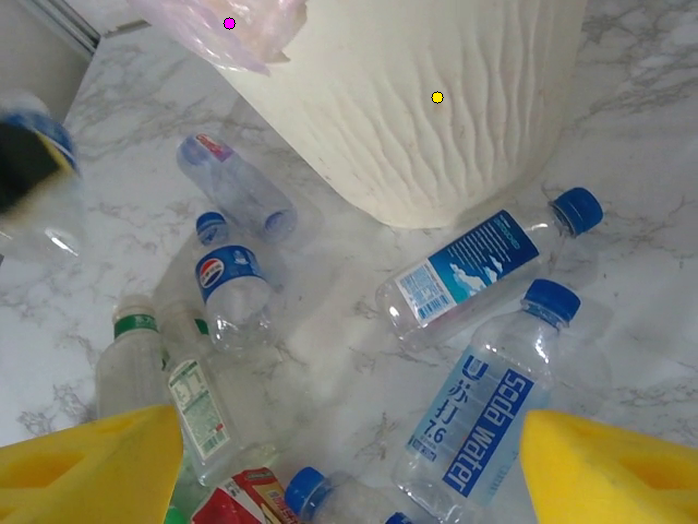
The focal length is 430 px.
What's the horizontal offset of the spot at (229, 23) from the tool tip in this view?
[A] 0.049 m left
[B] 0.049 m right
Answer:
[A] 0.049 m left
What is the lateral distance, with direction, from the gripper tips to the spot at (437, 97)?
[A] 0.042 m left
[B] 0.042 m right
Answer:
[B] 0.042 m right
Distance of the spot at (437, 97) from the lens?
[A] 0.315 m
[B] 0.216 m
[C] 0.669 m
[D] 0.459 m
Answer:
[B] 0.216 m
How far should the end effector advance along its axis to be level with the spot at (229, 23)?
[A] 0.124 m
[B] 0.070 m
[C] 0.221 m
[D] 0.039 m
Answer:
[A] 0.124 m
